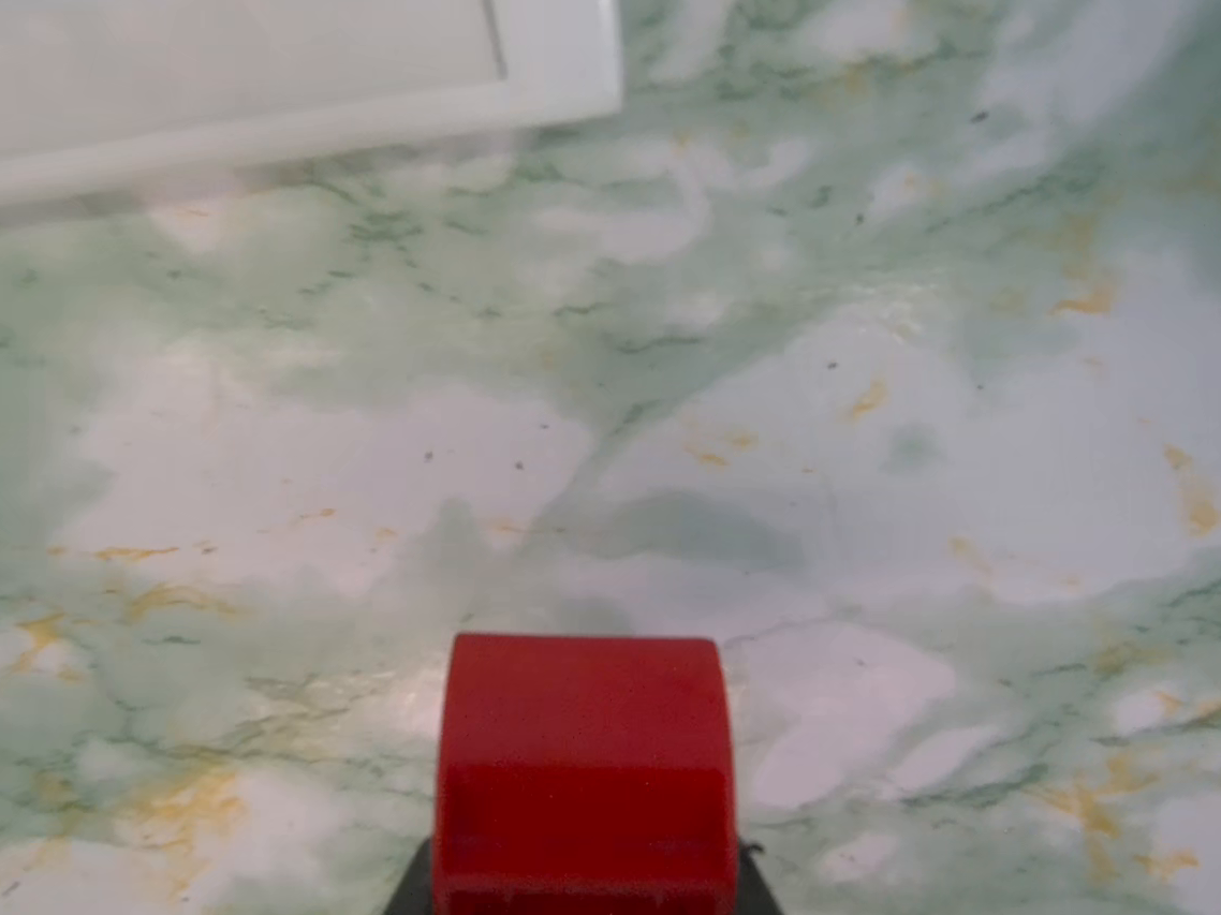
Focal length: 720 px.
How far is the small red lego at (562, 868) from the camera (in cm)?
7.4
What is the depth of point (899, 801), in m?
0.147
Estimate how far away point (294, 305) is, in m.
0.138
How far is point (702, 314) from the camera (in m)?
0.131
